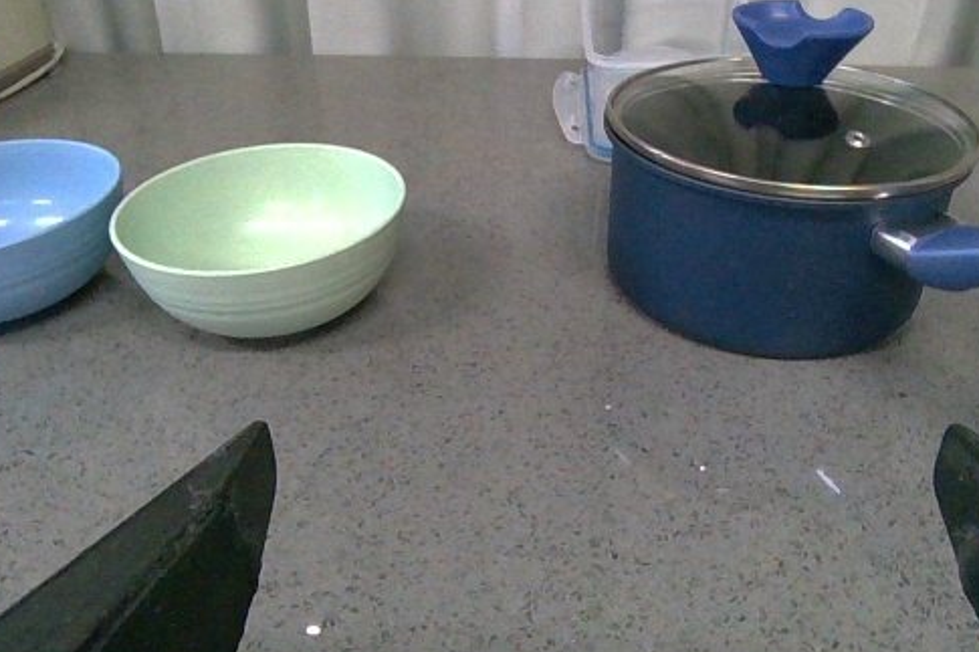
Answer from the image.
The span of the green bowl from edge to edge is 122mm.
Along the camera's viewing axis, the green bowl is 422mm out.
